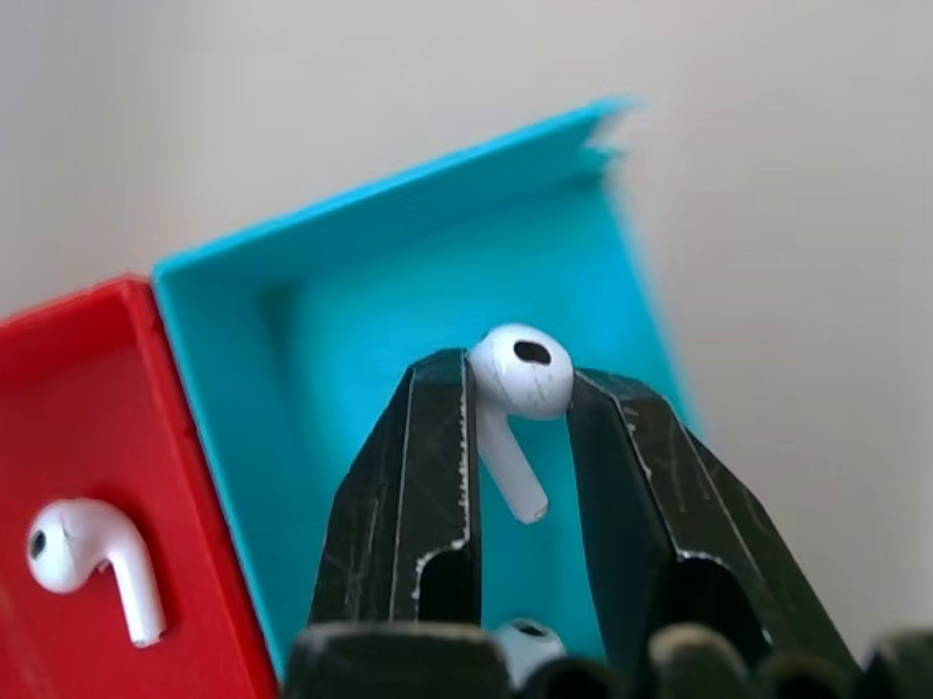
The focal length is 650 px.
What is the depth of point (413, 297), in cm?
11.6
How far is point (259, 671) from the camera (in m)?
0.10
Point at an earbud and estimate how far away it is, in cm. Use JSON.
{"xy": [79, 537], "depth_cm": 11.0}
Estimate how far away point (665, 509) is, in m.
0.07
